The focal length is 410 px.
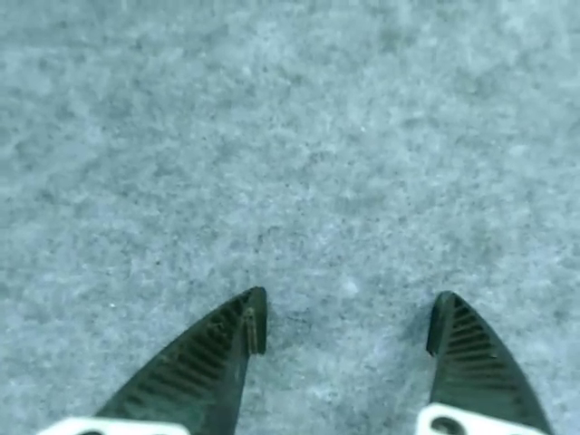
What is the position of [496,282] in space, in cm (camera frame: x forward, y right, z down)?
(12.0, 5.7, 1.9)

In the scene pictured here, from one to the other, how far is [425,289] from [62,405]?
12.0 cm

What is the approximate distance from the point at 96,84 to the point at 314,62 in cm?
6.5

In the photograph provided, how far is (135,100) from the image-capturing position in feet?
0.399

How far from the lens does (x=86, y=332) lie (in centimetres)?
12.8

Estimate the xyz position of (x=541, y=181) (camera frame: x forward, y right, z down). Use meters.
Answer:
(0.118, 0.069, -0.010)

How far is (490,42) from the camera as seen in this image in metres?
0.116

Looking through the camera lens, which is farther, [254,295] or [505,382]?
[254,295]

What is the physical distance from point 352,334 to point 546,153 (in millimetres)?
77

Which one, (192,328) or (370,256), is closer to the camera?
(192,328)

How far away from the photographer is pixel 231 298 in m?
0.111

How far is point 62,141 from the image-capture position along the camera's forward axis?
0.407 ft

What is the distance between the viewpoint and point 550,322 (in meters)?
0.120

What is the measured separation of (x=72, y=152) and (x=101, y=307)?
4.8 centimetres

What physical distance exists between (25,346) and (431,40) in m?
0.156

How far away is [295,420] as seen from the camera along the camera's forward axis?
126 mm

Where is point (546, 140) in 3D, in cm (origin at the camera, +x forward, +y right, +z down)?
(11.7, 7.0, -2.2)

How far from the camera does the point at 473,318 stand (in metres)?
0.104

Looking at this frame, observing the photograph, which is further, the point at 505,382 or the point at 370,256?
the point at 370,256

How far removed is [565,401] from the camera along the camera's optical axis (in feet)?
0.396

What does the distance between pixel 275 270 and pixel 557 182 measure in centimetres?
8.5
